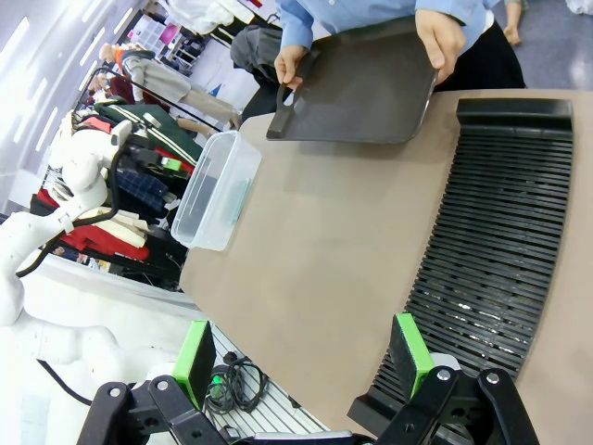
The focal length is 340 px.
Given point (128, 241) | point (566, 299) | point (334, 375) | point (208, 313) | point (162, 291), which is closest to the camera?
point (566, 299)

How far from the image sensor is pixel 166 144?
1.604m

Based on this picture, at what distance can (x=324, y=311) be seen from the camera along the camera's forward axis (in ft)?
1.856

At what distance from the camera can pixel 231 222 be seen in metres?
0.873

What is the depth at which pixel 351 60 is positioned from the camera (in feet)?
2.065

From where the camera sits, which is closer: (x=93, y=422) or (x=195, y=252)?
(x=93, y=422)

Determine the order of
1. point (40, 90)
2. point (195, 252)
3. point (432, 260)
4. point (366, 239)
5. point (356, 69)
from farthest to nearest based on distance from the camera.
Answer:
point (40, 90) > point (195, 252) > point (356, 69) > point (366, 239) > point (432, 260)

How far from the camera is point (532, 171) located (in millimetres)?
352

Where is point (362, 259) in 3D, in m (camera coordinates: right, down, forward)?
(0.108, 0.049, 0.544)

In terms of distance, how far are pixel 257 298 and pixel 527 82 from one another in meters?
1.581

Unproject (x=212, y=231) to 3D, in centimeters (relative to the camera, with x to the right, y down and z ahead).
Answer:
(-21.4, 0.6, 83.3)

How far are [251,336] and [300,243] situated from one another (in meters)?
0.228

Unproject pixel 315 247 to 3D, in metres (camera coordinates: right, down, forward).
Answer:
(0.035, 0.036, 0.637)

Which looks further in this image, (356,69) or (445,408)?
(356,69)

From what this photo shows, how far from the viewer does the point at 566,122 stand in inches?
12.17

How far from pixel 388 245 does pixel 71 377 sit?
123.5 centimetres

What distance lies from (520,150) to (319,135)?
37.4 cm

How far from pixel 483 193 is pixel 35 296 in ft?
6.046

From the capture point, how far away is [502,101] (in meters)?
0.384

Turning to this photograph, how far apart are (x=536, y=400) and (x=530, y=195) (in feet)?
0.812

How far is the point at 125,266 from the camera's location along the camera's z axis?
194.5cm

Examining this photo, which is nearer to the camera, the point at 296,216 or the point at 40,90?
the point at 296,216

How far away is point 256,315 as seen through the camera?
0.699 m
